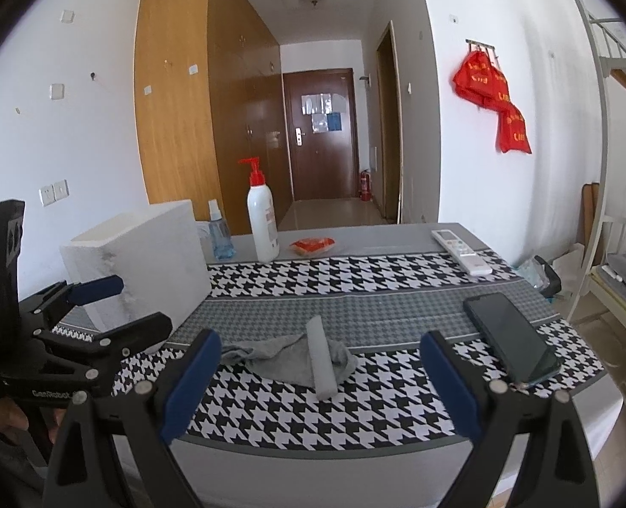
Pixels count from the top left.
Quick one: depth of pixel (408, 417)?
0.189 metres.
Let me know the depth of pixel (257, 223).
0.464 metres.
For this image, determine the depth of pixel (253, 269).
0.483 metres.
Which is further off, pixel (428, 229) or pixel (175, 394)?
Pixel (428, 229).
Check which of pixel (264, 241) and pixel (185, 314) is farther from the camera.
Pixel (264, 241).
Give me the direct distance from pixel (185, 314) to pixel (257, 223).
0.206 metres.
